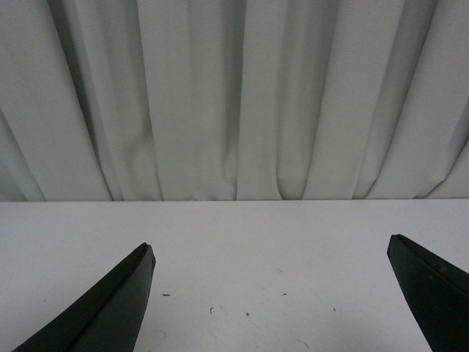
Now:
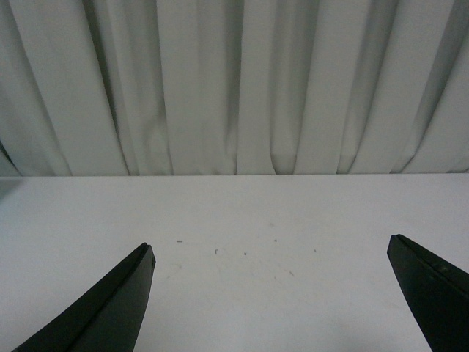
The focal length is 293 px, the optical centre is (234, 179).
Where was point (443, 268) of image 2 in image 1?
on the gripper
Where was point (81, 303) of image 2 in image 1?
on the gripper
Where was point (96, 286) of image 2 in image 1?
on the gripper
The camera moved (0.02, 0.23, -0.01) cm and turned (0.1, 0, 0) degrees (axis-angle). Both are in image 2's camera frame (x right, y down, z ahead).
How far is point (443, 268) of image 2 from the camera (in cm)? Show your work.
Match in image 1: it moves with the camera, so can't triangulate
Estimated depth ≈ 7.8 cm
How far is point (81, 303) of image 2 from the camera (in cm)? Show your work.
Match in image 1: it moves with the camera, so can't triangulate
Estimated depth ≈ 7.1 cm
